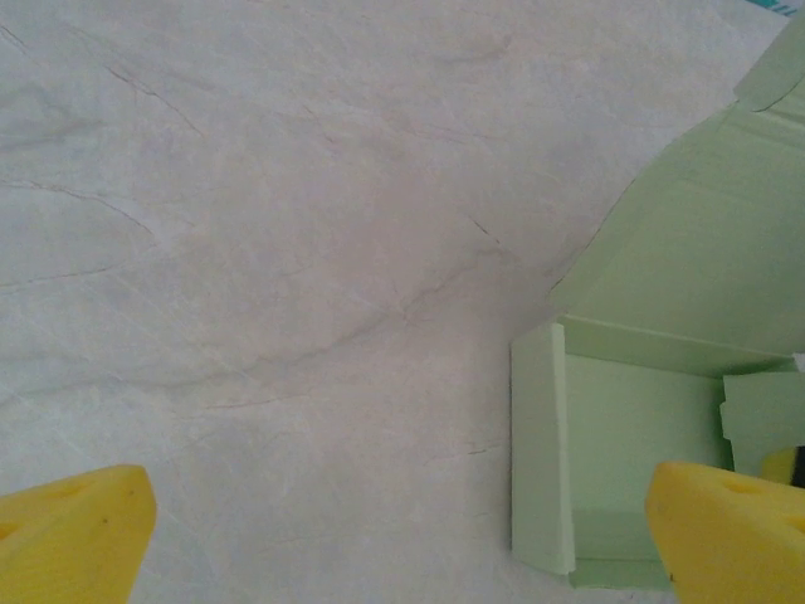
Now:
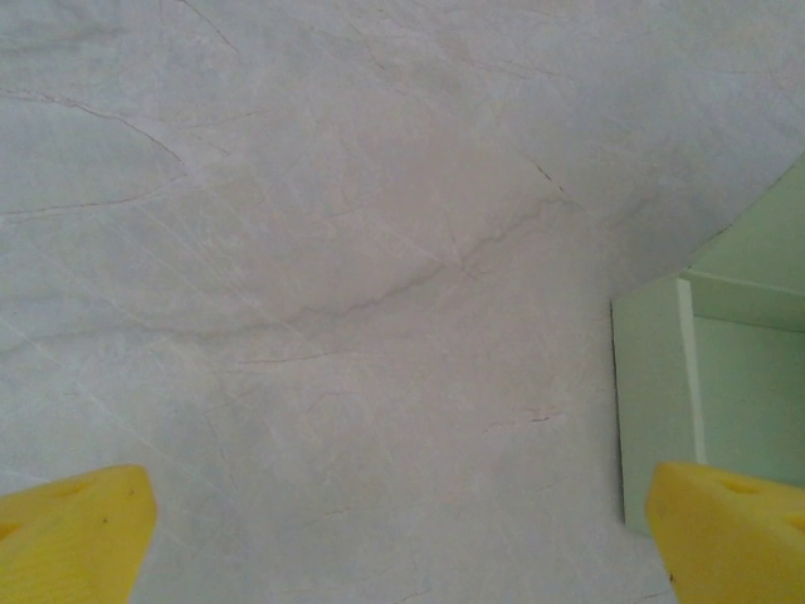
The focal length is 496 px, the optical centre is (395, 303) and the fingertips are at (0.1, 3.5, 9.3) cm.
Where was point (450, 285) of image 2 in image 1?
[393, 332]
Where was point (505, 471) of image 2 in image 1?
[444, 499]
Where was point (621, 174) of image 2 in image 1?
[555, 224]
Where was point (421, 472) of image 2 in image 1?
[366, 503]
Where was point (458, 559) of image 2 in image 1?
[400, 581]
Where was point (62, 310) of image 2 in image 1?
[45, 368]
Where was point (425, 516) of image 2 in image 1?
[370, 543]
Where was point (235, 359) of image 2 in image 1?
[198, 405]
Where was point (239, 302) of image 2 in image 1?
[202, 355]
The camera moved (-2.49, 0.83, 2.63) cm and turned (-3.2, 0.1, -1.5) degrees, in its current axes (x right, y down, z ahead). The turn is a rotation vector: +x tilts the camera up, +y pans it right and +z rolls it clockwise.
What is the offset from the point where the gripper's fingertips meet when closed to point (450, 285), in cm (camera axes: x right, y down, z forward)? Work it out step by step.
Match in image 1: (393, 332)
Lens distortion: small
Corrected for the turn = (393, 332) rotated by (3.2, -0.1, 1.5) degrees = (392, 304)
Parallax in x = 392 - 450 = -58 px
Pixels from centre = 392 - 395 = -3 px
Depth = (focal length · move right - pixels from centre · move ahead) / parallax = (496 · (-2.49) - (-3) · 2.63) / (-58) = (-1235.04 - (-7.89)) / (-58) = -1227.15 / (-58) = 21.2 cm
Right of the camera = (x - centre x) · depth / focal length = (450 - 395) · 21.2 / 496 = 2.4 cm
Down from the camera = (y - centre y) · depth / focal length = (285 - 303) · 21.2 / 496 = -0.8 cm
Offset = (right, down, depth) - fingertips = (2.4, -0.8, 21.2) - (0.1, 3.5, 9.3) = (2.3, -4.3, 11.9) cm
Between the fingers? no
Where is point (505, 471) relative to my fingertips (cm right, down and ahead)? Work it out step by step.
Match in image 1: (444, 499)
Lens distortion: small
Corrected for the turn = (444, 499) rotated by (3.2, -0.1, 1.5) degrees = (437, 469)
Parallax in x = 437 - 505 = -68 px
Pixels from centre = 437 - 395 = 42 px
Depth = (focal length · move right - pixels from centre · move ahead) / parallax = (496 · (-2.49) - 42 · 2.63) / (-68) = (-1235.04 - 110.46) / (-68) = -1345.5 / (-68) = 19.8 cm
Right of the camera = (x - centre x) · depth / focal length = (505 - 395) · 19.8 / 496 = 4.4 cm
Down from the camera = (y - centre y) · depth / focal length = (471 - 303) · 19.8 / 496 = 6.7 cm
Offset = (right, down, depth) - fingertips = (4.4, 6.7, 19.8) - (0.1, 3.5, 9.3) = (4.3, 3.2, 10.5) cm
Between the fingers? no
